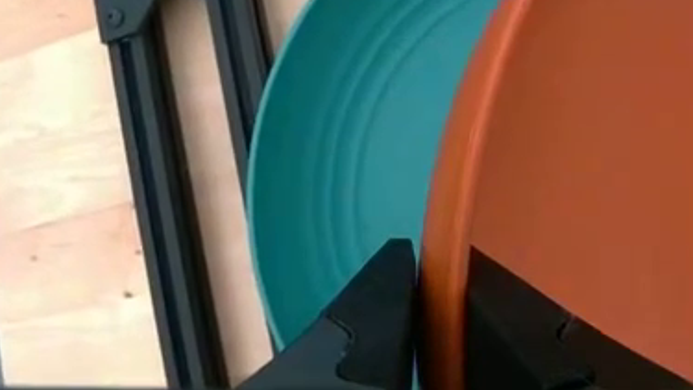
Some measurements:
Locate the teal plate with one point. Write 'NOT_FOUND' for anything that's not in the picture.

(346, 109)

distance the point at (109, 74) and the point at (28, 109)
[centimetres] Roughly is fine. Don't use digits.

Six centimetres.

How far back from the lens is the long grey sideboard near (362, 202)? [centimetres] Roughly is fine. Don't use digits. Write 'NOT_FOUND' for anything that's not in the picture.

NOT_FOUND

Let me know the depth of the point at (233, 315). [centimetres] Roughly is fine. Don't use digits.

Twenty-nine centimetres.

